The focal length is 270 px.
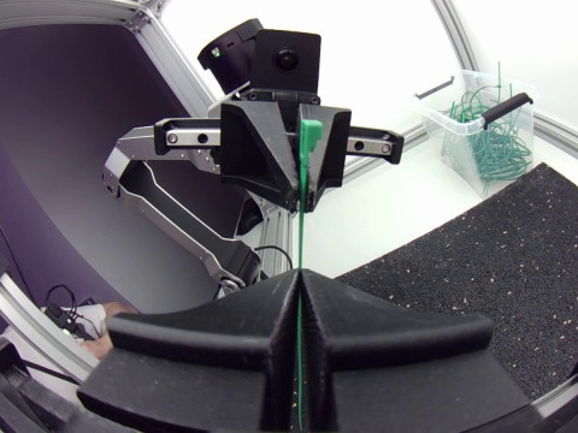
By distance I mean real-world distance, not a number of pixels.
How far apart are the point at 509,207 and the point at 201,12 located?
0.843m

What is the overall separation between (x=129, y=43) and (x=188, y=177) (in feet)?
3.579

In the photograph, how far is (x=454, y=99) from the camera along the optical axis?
1.800ft

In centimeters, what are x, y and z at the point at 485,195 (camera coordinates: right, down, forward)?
(36.8, -3.5, 41.6)

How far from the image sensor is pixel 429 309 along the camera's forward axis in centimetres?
33.8

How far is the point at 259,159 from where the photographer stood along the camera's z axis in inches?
6.02

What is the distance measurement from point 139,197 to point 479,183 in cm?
60.2

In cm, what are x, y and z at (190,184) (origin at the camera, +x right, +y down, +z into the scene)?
(-67.0, -21.2, 177.6)

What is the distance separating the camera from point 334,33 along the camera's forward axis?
59.0 centimetres

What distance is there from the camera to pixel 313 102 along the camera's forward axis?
0.167m

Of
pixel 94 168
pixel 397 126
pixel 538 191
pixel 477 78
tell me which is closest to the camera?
pixel 538 191

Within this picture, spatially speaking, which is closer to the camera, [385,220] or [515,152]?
[515,152]

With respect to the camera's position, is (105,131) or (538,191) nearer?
(538,191)

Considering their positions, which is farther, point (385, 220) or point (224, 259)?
point (385, 220)

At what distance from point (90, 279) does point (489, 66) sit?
1.844 m

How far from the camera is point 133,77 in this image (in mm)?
1448

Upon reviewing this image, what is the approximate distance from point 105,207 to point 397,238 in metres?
1.402

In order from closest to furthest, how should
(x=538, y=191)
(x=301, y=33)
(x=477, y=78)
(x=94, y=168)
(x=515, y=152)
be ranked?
(x=301, y=33)
(x=538, y=191)
(x=515, y=152)
(x=477, y=78)
(x=94, y=168)

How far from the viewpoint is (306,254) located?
0.636m

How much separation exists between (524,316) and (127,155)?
2.102 ft

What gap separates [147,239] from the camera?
1426 millimetres

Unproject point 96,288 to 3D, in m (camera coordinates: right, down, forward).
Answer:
(-1.020, 0.390, 1.156)

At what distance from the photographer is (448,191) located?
0.500m
